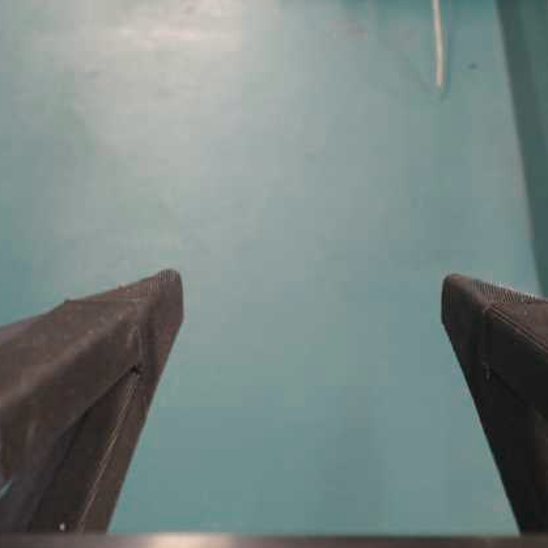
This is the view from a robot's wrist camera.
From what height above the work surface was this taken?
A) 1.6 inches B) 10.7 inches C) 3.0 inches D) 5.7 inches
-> B
